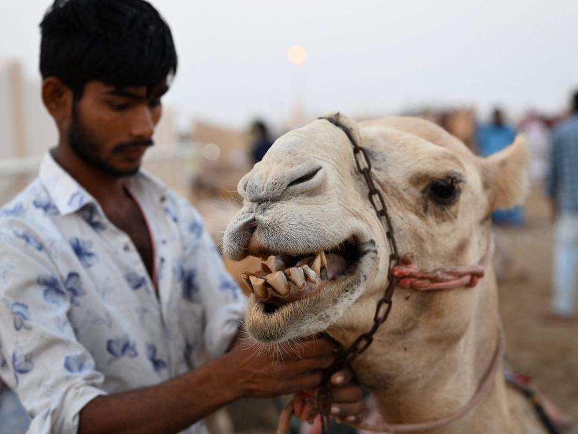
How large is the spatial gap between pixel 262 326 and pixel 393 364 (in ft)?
1.65

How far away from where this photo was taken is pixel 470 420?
165 cm

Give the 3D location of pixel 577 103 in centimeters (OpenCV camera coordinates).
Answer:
(314, -123, 628)

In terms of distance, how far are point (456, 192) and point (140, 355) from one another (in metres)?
1.02

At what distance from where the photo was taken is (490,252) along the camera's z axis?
177 centimetres

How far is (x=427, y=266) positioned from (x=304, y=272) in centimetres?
50

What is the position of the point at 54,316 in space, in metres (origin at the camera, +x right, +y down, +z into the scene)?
(-0.60, 0.25, 1.46)

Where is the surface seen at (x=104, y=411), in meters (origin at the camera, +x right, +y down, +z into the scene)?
(-0.45, 0.47, 1.39)

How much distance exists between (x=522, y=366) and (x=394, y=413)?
466 centimetres

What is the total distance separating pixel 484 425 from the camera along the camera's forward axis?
5.50ft

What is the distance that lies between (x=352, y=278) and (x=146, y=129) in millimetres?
899

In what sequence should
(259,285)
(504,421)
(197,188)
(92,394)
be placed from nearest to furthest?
1. (259,285)
2. (92,394)
3. (504,421)
4. (197,188)

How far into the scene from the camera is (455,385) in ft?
5.31

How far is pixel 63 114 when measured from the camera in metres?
1.80

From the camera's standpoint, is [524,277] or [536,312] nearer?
[536,312]

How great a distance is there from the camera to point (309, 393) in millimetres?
1515

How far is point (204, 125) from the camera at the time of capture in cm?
2741

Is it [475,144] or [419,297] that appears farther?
[475,144]

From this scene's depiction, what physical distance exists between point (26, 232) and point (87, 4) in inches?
27.5

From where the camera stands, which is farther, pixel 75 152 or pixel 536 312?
pixel 536 312

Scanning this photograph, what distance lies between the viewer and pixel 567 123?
6.34m

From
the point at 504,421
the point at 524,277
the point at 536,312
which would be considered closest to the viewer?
the point at 504,421

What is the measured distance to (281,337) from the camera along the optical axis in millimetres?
1142
